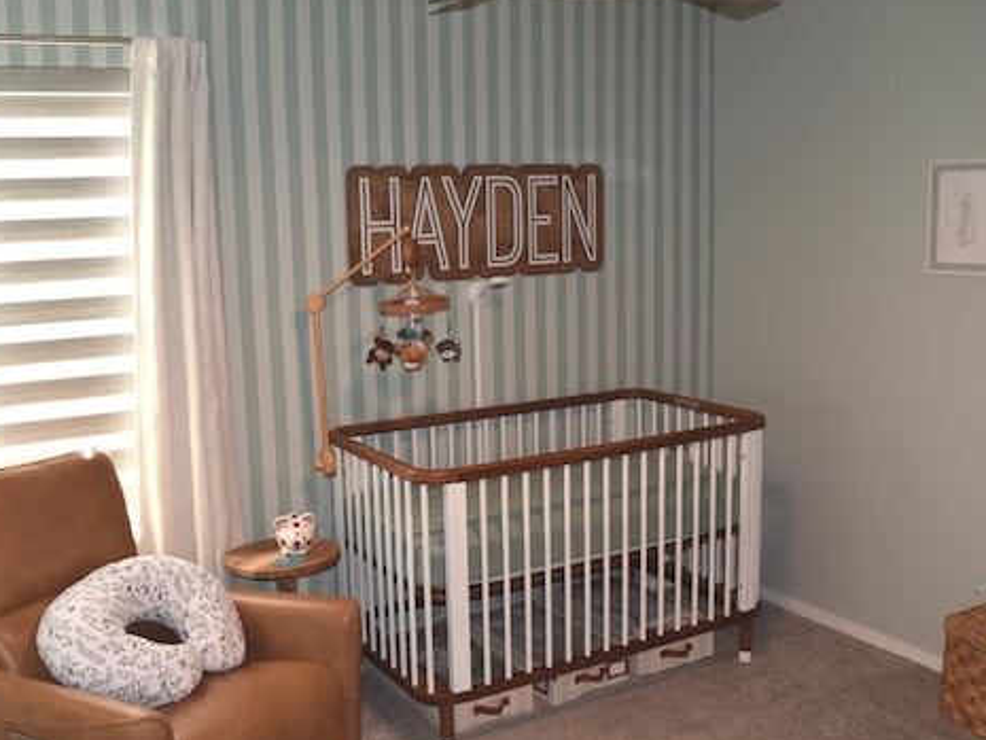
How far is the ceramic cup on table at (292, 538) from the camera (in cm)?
328.2
